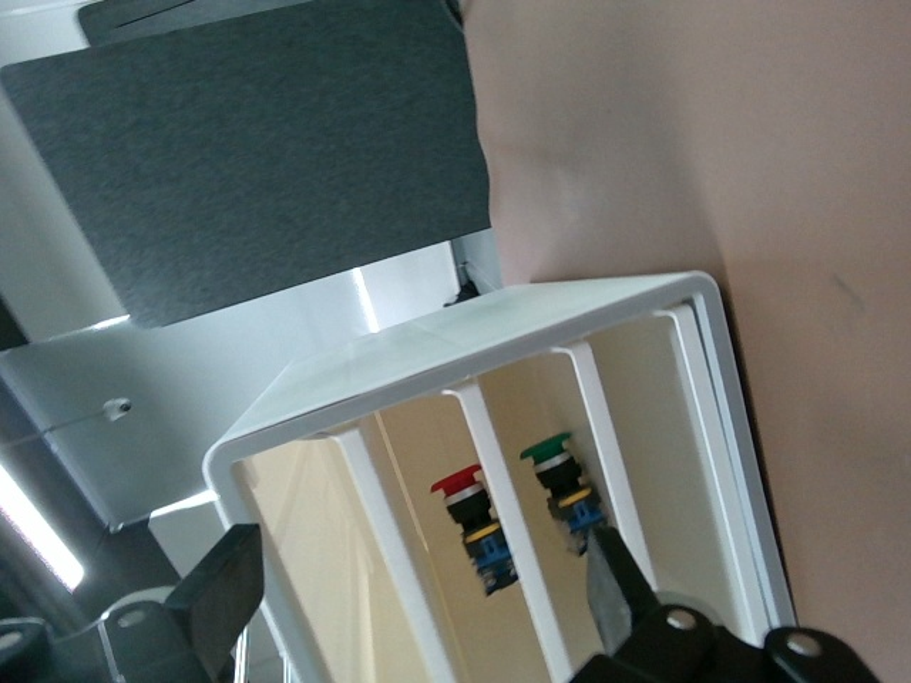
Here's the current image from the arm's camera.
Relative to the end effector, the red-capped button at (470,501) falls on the right.
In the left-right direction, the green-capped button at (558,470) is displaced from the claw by 3 inches to the right.
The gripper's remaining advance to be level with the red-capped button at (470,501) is 7 inches.
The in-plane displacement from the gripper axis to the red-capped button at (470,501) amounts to 1 inch to the right and 2 inches down.
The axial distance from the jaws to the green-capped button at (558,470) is 8 inches.
